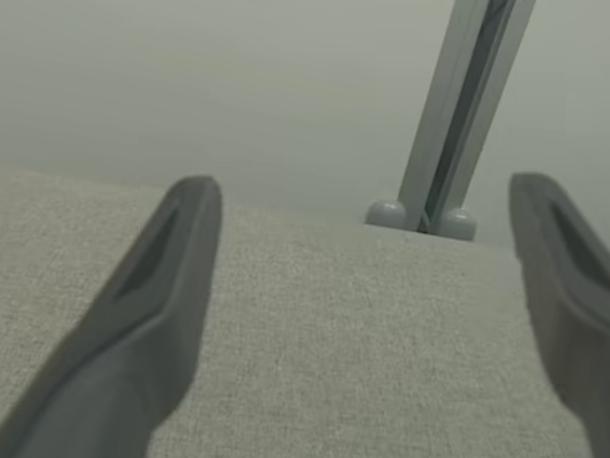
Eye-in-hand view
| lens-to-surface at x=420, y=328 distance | 34.7 cm |
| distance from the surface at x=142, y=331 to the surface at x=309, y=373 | 23.1 cm |
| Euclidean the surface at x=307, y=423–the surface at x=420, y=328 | 8.8 cm |
